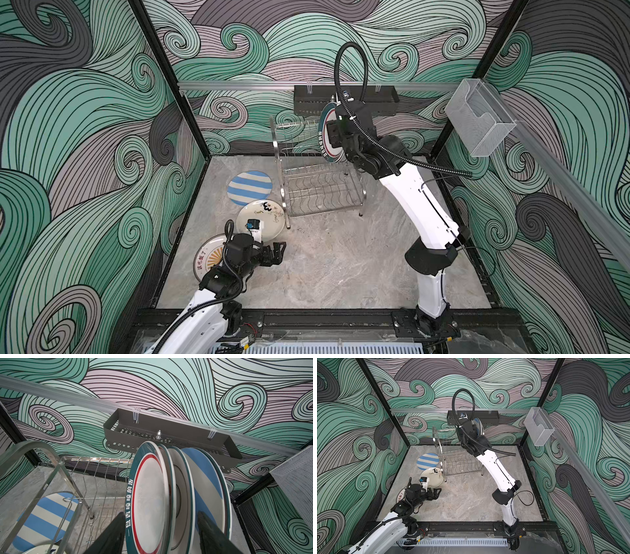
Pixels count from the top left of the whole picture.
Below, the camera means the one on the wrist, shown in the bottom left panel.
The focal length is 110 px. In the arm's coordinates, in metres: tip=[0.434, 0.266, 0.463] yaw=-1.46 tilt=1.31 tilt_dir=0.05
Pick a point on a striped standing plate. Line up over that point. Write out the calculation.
Striped standing plate: pixel (203, 476)
Where the gripper would land: (144, 549)
Offset right in the image ≈ 0.073 m
Offset up in the image ≈ 0.067 m
Image right, in the arm's axes = (cos(yaw), sin(yaw)) = (cos(-1.46), sin(-1.46)) = (0.111, -0.994)
Image up, in the arm's axes = (-sin(yaw), cos(yaw)) = (0.994, 0.111)
Move = offset right · image right + offset up · image up = 0.073 · (0.111, -0.994) + 0.067 · (0.994, 0.111) = (0.075, -0.065) m
Goal = tip + move = (0.434, 0.266) + (0.075, -0.065) = (0.509, 0.201) m
Length of the move = √(0.075² + (-0.065)²) = 0.099 m
Lined up before moving (within 0.02 m)? 0.099 ≥ 0.02, so no
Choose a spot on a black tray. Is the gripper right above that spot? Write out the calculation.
Black tray: pixel (169, 425)
Where the gripper would land: (144, 549)
Offset right in the image ≈ 0.051 m
Offset up in the image ≈ 0.316 m
Image right, in the arm's axes = (cos(yaw), sin(yaw)) = (cos(-1.46), sin(-1.46)) = (0.111, -0.994)
Image up, in the arm's axes = (-sin(yaw), cos(yaw)) = (0.994, 0.111)
Move = offset right · image right + offset up · image up = 0.051 · (0.111, -0.994) + 0.316 · (0.994, 0.111) = (0.320, -0.016) m
Goal = tip + move = (0.434, 0.266) + (0.320, -0.016) = (0.754, 0.250) m
Length of the move = √(0.320² + (-0.016)²) = 0.320 m
Lined up (within 0.02 m)? 0.320 ≥ 0.02, so no
